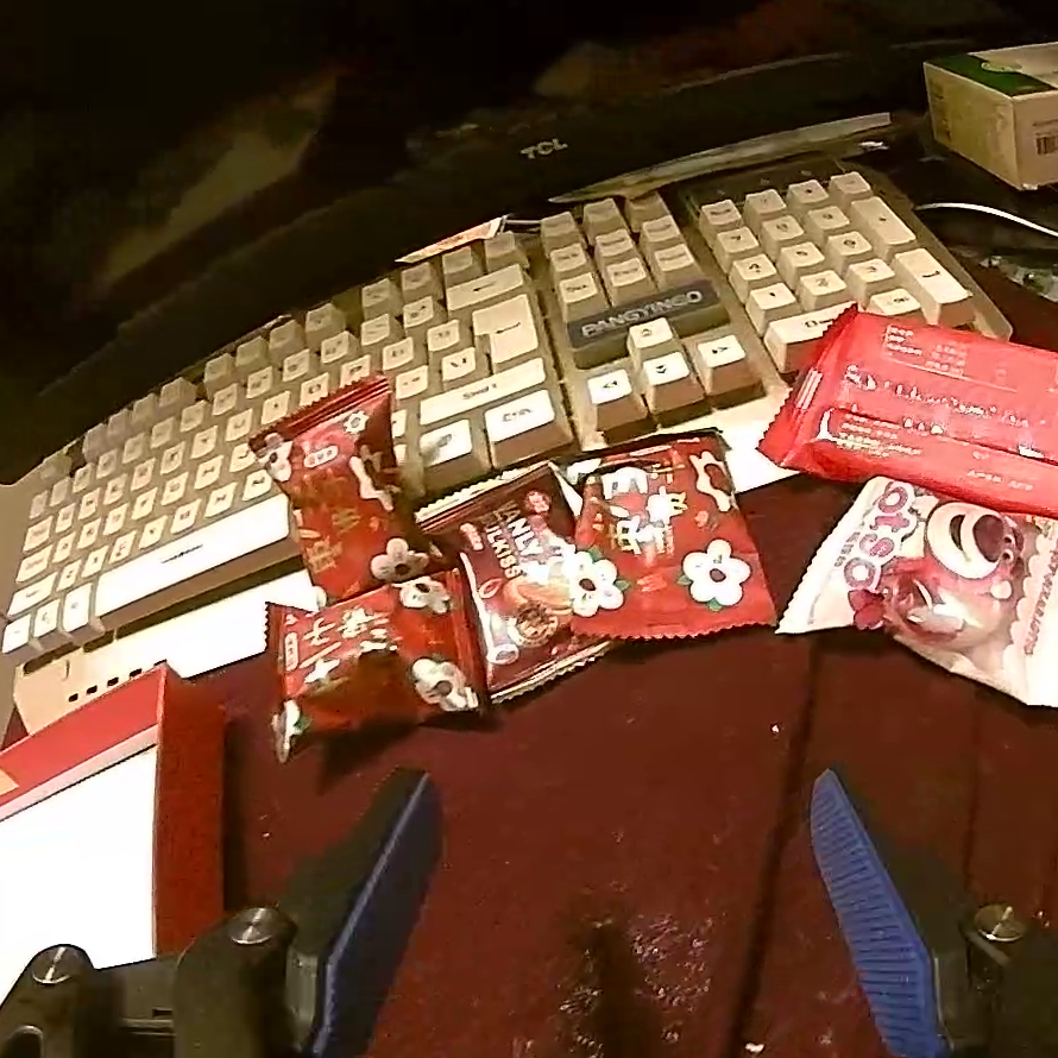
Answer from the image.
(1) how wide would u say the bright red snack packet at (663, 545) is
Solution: ~1.9 in
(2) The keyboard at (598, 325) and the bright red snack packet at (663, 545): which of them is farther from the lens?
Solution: The keyboard
